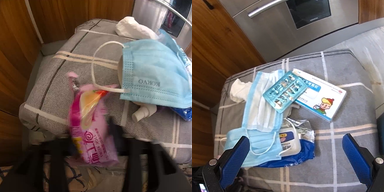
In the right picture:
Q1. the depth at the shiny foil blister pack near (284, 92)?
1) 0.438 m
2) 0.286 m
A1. 2)

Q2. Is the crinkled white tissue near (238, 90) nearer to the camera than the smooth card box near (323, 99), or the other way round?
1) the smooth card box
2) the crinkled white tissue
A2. 1)

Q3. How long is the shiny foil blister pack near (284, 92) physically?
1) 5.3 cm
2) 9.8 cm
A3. 2)

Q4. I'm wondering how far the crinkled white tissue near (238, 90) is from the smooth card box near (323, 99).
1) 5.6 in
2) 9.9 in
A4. 2)

